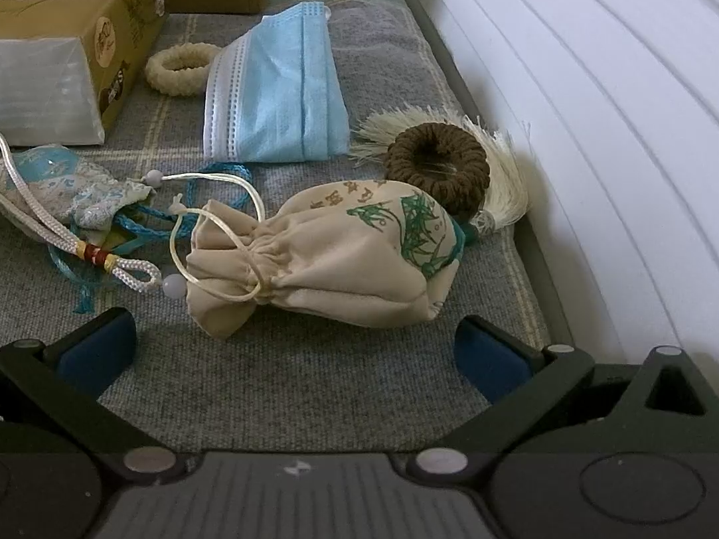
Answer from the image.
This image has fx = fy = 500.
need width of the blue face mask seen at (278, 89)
About 57 mm.

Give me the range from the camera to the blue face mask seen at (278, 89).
About 204 mm.

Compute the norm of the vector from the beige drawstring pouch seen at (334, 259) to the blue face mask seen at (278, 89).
About 101 mm.

